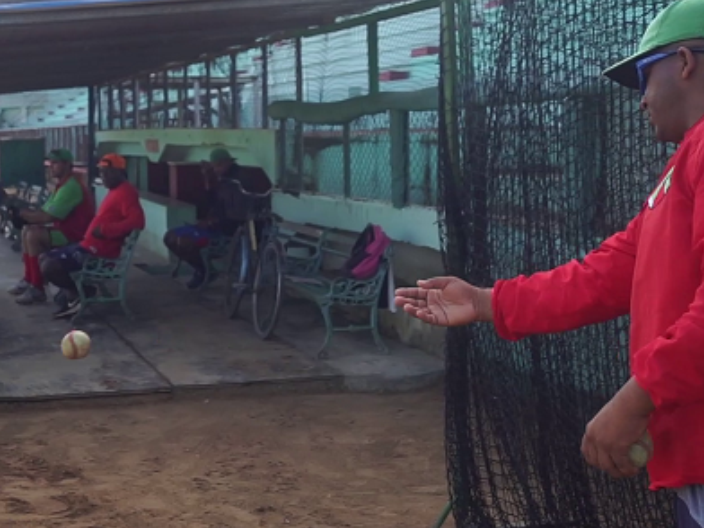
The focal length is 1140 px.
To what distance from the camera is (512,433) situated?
4263mm

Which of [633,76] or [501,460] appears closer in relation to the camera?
[633,76]

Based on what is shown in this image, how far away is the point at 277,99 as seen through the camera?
12197 millimetres

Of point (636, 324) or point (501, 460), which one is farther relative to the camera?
point (501, 460)

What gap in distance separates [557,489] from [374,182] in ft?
19.3

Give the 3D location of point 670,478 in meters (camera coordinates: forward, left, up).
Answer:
(2.26, -0.62, -0.42)

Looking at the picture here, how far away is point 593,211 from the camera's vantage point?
384 cm

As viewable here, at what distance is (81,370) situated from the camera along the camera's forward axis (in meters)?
7.82

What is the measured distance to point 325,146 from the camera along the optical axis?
35.3ft

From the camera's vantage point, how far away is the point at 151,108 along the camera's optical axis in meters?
17.0

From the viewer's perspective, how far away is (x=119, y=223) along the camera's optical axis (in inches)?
376

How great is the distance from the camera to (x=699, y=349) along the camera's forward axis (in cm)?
197

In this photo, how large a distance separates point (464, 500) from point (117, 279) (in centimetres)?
570

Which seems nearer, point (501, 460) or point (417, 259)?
point (501, 460)

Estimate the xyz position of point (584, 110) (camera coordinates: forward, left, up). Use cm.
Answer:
(385, -78, 51)

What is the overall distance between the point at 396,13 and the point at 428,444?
13.3 ft

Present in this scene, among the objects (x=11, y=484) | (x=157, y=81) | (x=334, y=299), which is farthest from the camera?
(x=157, y=81)

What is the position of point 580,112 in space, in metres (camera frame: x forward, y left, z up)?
(3.87, -0.77, 0.51)

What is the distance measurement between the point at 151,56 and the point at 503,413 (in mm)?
9861

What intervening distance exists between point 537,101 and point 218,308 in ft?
22.1

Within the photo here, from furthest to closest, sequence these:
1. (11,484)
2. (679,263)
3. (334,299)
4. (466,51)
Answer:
(334,299)
(11,484)
(466,51)
(679,263)

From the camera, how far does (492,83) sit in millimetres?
4258

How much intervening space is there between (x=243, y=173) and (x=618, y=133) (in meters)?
8.62
